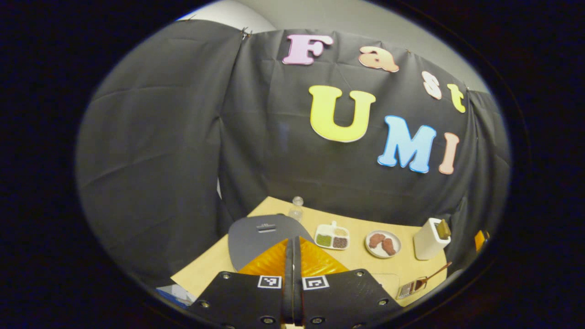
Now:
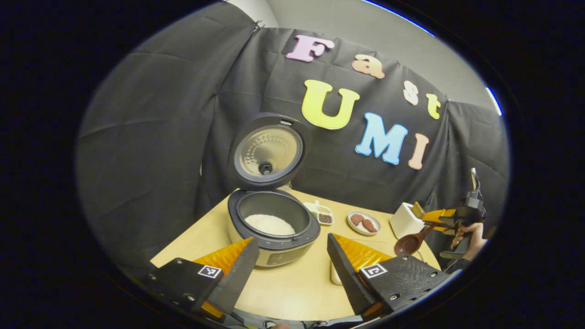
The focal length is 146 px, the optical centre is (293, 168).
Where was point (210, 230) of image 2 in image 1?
[219, 258]
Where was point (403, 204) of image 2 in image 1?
[429, 220]
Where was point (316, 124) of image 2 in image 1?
[329, 138]
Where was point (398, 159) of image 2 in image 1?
[427, 166]
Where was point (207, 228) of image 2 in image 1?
[218, 255]
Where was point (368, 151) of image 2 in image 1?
[393, 162]
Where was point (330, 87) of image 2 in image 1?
[339, 92]
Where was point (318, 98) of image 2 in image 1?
[327, 106]
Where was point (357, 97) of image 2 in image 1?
[373, 98]
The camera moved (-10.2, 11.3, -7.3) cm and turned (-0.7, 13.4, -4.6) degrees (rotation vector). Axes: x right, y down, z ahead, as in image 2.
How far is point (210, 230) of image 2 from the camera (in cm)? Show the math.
Match in image 1: (219, 258)
Lens distortion: too large to triangulate
Depth by eye: about 38.4 cm
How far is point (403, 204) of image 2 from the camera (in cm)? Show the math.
Match in image 1: (429, 220)
Lens distortion: too large to triangulate
Depth by eye: about 64.2 cm
